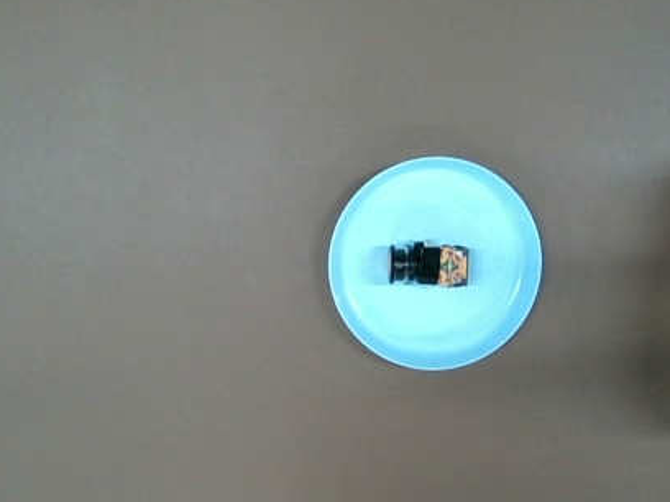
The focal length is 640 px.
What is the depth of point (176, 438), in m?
0.597
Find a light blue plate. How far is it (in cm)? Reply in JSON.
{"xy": [429, 199], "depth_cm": 55.6}
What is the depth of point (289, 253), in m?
0.569
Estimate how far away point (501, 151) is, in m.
0.557
